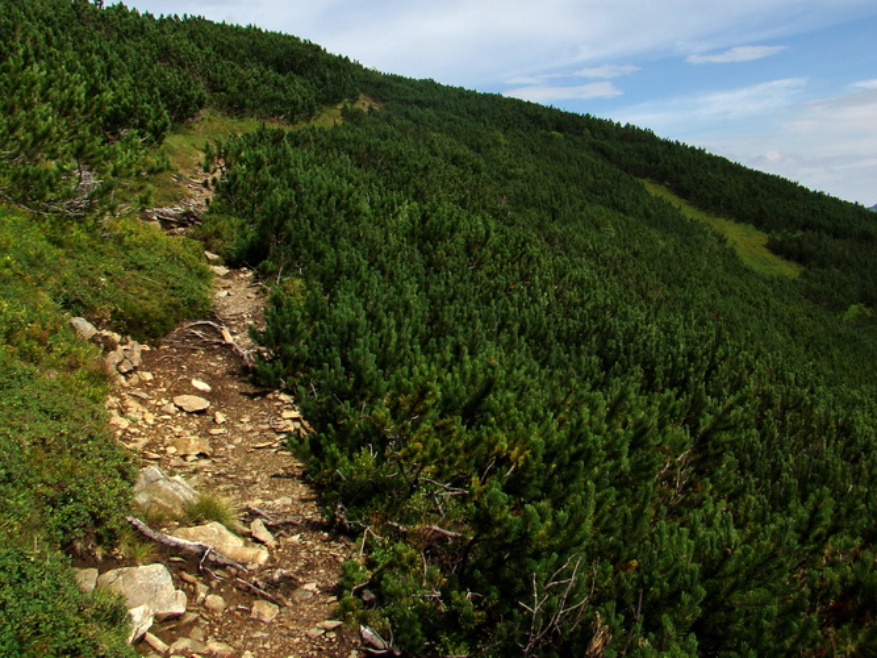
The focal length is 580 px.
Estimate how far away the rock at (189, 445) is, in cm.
526.2
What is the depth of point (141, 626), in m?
3.225
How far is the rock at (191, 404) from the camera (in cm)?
584.0
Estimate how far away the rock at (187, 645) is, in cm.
330.6
